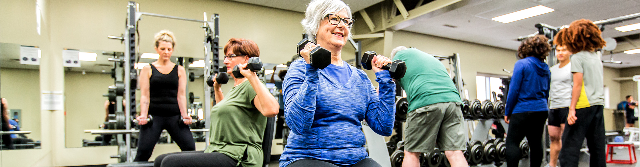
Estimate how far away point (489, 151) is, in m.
3.36
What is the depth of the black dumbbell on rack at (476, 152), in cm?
326.8
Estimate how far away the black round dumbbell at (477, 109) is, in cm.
350.8
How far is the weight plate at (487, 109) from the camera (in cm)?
357.4
